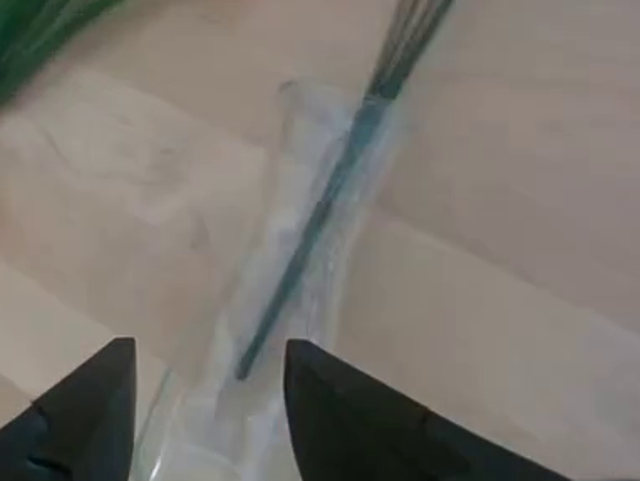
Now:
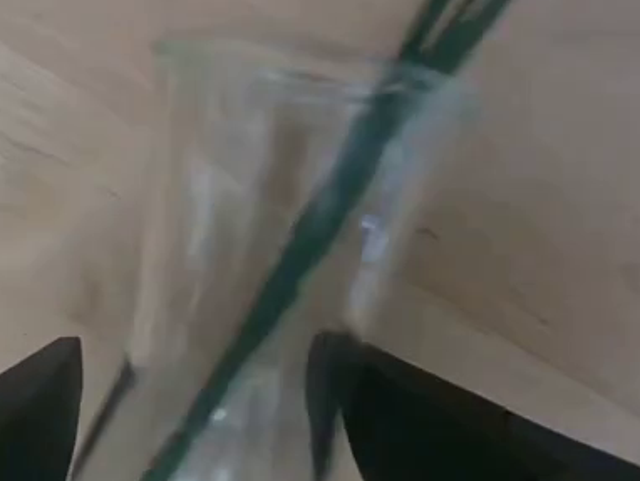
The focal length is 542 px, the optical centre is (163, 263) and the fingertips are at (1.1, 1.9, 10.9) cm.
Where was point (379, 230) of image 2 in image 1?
[361, 200]
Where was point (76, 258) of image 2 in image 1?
[194, 212]
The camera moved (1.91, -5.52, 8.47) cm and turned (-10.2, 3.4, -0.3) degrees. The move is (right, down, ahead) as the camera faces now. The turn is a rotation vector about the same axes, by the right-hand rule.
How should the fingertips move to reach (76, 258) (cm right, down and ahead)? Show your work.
In image 1: (194, 212)
Lens distortion: small
With the camera's turn undone = (194, 212) rotated by (10.2, -3.4, 0.3) degrees = (163, 112)
Shift in y = 112 - 258 = -146 px
Pixels from centre = 112 - 263 = -151 px
Depth = (focal length · move down - pixels from centre · move ahead) / shift = (542 · (-5.52) - (-151) · 8.47) / (-146) = (-2991.84 - (-1278.97)) / (-146) = -1712.87 / (-146) = 11.7 cm
Right of the camera = (x - centre x) · depth / focal length = (76 - 163) · 11.7 / 542 = -1.9 cm
Down from the camera = (y - centre y) · depth / focal length = (258 - 263) · 11.7 / 542 = -0.1 cm
Offset = (right, down, depth) - fingertips = (-1.9, -0.1, 11.7) - (1.1, 1.9, 10.9) = (-3.0, -2.0, 0.8) cm
Would closing now pinch that exact spot? maybe
